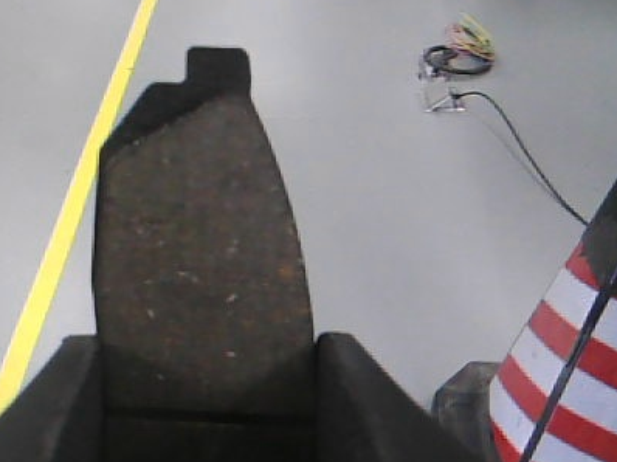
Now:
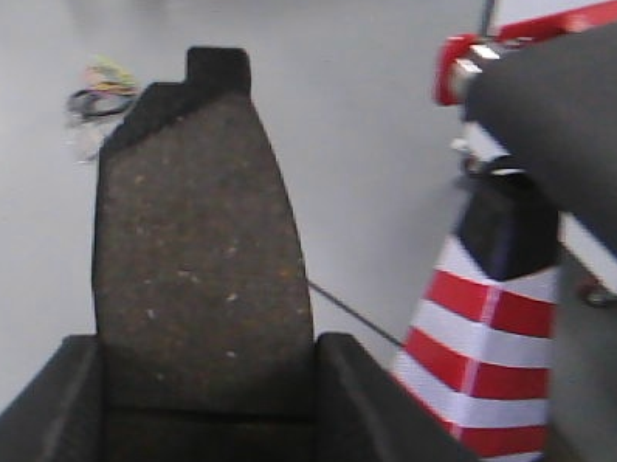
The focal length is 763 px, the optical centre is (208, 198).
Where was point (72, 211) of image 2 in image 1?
[412, 152]
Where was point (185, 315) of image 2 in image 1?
moved
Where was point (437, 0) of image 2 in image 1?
out of view
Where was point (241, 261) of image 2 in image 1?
moved
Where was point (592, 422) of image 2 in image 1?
out of view
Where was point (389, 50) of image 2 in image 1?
out of view
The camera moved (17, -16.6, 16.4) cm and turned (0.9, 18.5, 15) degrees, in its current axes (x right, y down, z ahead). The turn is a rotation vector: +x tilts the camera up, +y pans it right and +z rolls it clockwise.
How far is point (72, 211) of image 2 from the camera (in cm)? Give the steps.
Match in image 1: (412, 152)
Lens distortion: small
Corrected for the turn = (412, 152) rotated by (-0.9, -18.5, -15) degrees = (147, 147)
Disparity in x = 147 - 72 = 75 px
Pixels from centre = 147 - 208 = -61 px
Depth = (focal length × move right - pixels from centre × move ahead) / disparity = (763 × 17 - (-61) × 16.4) / 75 = (12971 - (-1000.4)) / 75 = 13971.4 / 75 = 186.3 cm
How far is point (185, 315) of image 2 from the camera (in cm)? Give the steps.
Match in image 1: it moved, so can't triangulate
Estimated depth ≈ 12.5 cm
